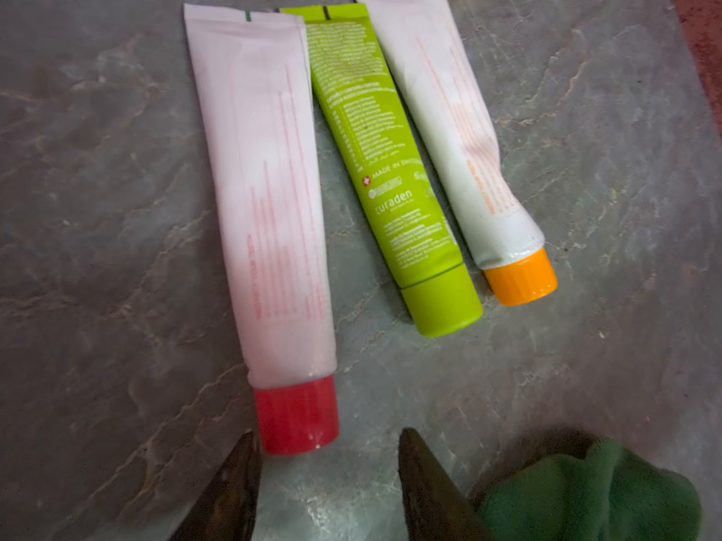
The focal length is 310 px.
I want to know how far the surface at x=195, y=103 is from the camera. about 11.9 cm
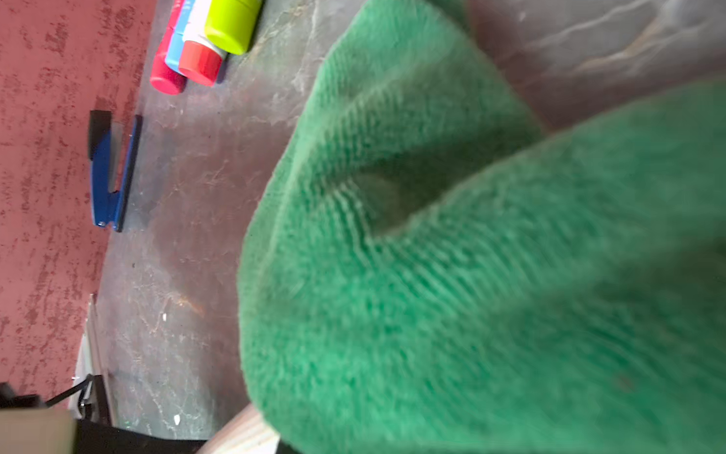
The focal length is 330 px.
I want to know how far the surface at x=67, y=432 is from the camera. about 6.7 cm
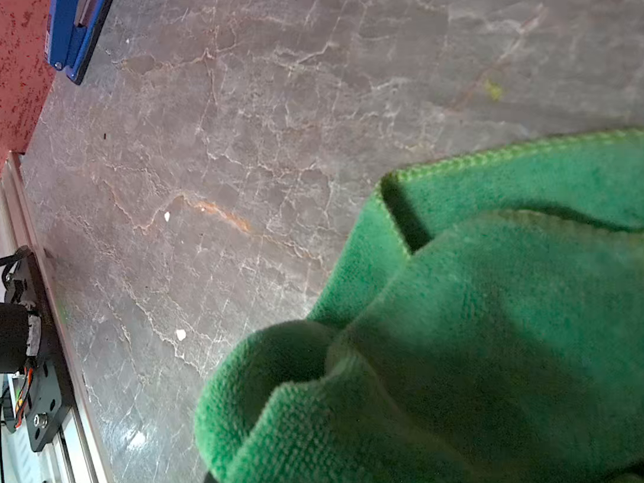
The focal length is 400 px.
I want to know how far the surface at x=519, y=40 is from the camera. about 16.7 cm
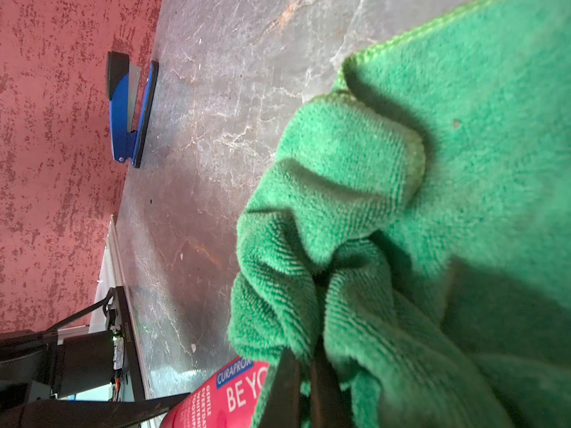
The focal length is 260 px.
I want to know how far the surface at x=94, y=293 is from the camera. about 65.7 cm
